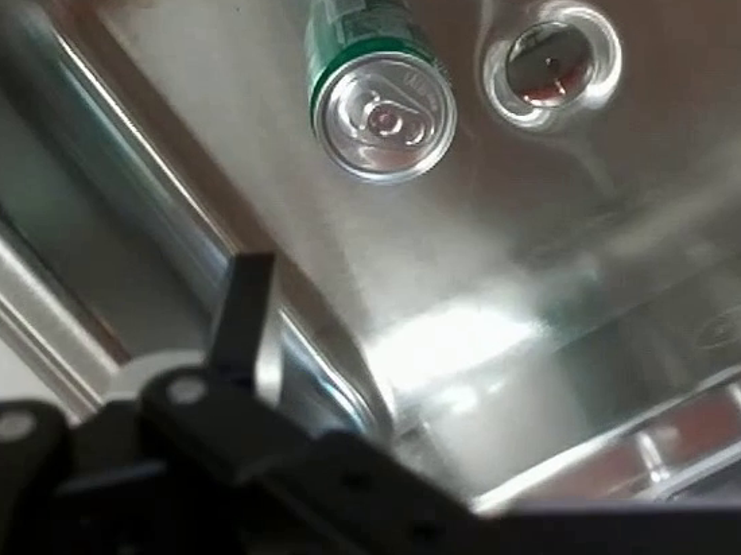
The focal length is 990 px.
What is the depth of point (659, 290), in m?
0.51
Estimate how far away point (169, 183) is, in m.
0.46
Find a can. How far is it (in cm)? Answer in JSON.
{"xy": [381, 103], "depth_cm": 36.5}
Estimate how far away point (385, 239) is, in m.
0.50
